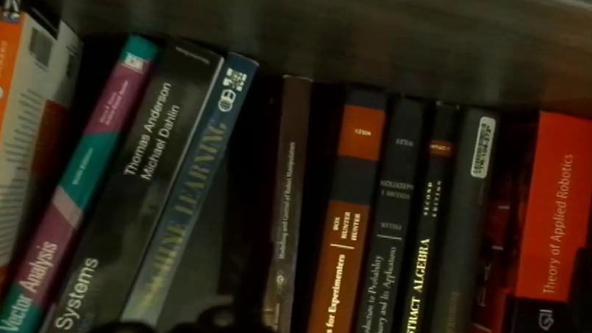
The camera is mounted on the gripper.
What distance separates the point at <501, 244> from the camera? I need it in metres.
The z-distance from the camera to the point at <501, 244> is 0.381 m.
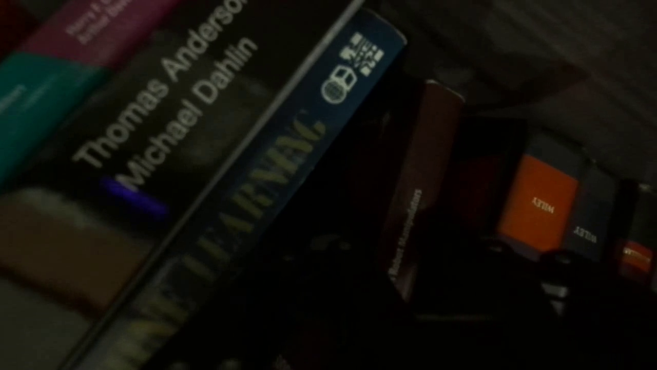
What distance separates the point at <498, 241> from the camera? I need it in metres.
The z-distance from the camera to the point at <498, 241> is 0.129 m.
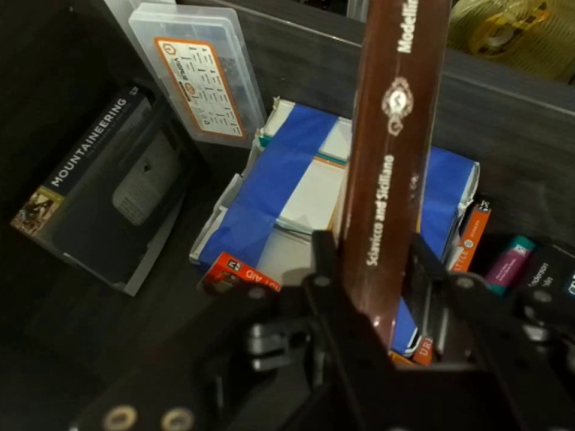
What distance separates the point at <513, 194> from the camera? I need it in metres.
The z-distance from the camera to the point at <513, 194> is 0.415 m.
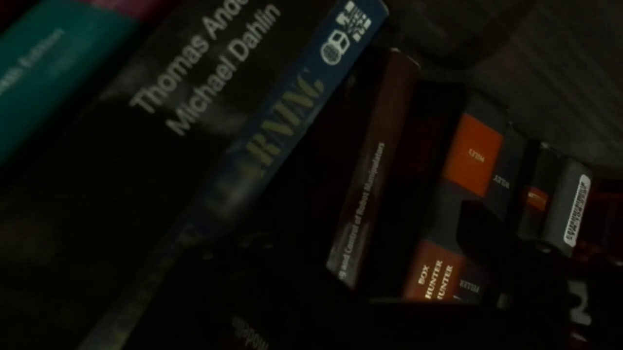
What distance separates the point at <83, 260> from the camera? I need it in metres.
The z-distance from the camera to the point at <83, 260> is 0.088 m.
